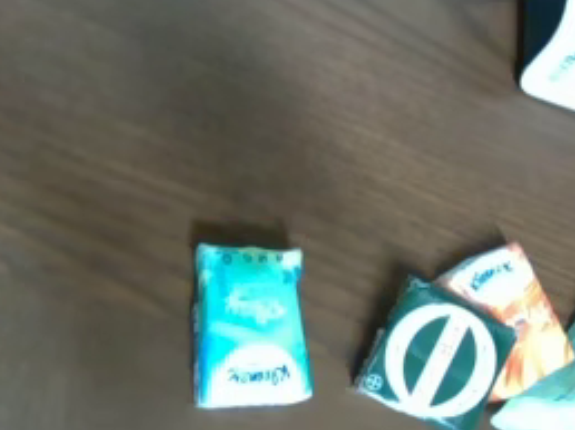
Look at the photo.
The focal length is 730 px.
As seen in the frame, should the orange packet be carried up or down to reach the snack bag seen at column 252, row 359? Down
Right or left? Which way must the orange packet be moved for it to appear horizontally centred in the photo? Left
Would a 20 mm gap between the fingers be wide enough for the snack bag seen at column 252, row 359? No
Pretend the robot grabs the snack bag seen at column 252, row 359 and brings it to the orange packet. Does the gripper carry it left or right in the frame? Right
